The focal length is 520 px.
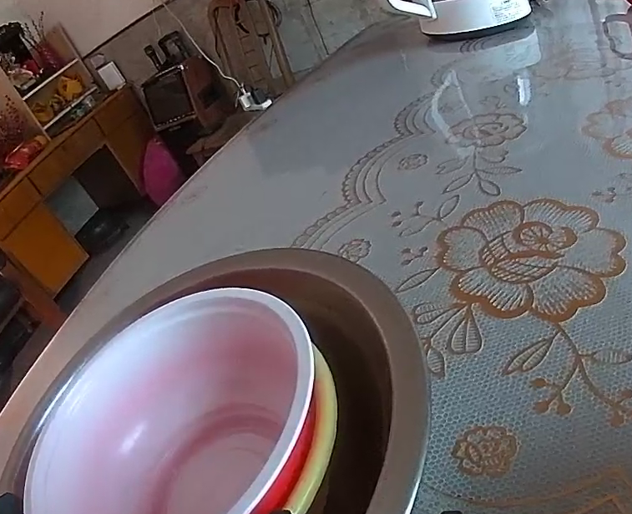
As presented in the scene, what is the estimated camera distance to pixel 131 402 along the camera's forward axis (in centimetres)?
18.8

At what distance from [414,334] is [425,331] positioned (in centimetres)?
7.1

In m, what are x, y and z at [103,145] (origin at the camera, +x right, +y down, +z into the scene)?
(-1.161, -0.668, 2.636)

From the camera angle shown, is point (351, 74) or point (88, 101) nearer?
point (351, 74)

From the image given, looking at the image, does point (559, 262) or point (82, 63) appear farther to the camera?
point (82, 63)

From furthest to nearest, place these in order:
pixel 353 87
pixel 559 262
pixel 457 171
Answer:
pixel 353 87 > pixel 457 171 > pixel 559 262

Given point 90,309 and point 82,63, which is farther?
point 82,63

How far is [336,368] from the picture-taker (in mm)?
156

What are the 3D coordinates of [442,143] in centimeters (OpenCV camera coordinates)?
(8.4, -8.1, 34.2)

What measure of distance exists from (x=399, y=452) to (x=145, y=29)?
281.1cm

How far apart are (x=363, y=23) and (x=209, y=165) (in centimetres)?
172.5

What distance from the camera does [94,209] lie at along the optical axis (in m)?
3.05

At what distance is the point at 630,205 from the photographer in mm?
221

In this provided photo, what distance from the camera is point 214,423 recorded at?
183mm

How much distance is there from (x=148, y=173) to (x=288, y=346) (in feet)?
8.97

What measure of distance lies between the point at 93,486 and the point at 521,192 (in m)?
0.25

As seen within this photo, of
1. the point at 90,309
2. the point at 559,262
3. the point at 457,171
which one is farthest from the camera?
the point at 90,309

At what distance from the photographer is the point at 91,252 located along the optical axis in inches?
107.07

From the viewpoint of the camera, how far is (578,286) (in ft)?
0.64

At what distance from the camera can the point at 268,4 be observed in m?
2.07

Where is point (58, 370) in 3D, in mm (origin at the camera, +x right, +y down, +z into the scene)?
(-188, 71, 332)

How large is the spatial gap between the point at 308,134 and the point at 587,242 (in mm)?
292

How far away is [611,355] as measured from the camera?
162 mm
